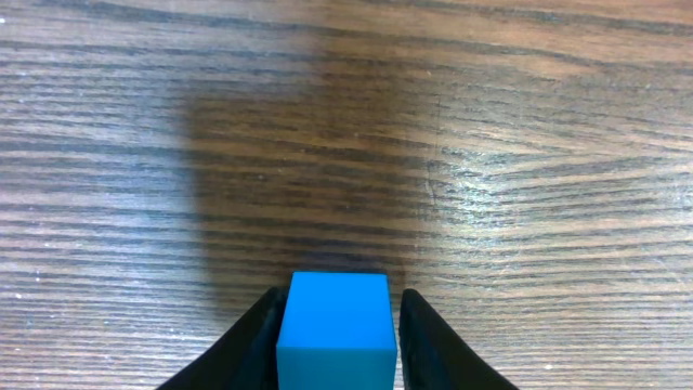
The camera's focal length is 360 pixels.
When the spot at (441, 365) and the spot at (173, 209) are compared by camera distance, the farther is the spot at (173, 209).
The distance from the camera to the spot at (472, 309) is 0.10m.
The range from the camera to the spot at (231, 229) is 0.09m.
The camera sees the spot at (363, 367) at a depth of 0.07m.
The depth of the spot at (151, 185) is 0.09m.
